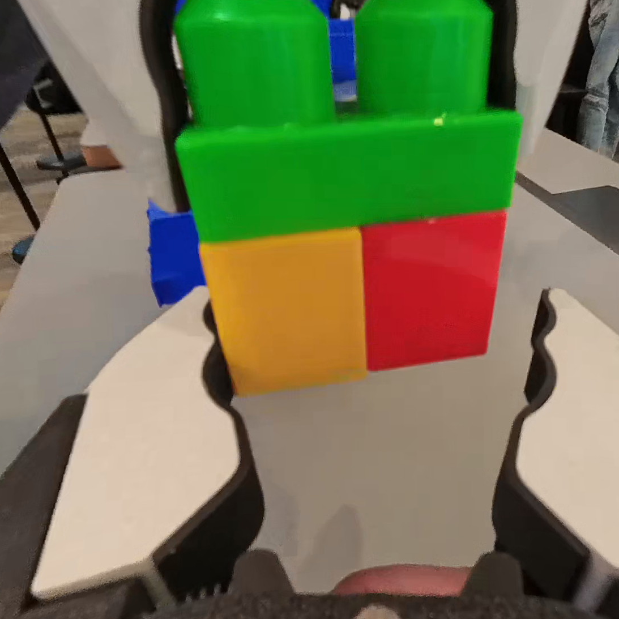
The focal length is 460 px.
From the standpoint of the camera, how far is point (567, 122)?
119.7cm

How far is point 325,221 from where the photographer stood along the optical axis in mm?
87

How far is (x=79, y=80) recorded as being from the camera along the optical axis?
8.7cm

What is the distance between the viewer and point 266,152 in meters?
0.081

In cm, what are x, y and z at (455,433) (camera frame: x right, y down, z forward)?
(9.7, 8.1, 28.5)

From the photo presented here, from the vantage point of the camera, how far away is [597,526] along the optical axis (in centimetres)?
5.7

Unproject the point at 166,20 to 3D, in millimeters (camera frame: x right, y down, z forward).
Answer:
(-24, -51, 86)

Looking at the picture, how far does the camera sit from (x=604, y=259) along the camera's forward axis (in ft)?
1.388

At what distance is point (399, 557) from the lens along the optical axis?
0.230 metres

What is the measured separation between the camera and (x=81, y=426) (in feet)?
0.282

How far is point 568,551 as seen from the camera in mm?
58

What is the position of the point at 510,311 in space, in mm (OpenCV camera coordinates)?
(178, 2, 375)
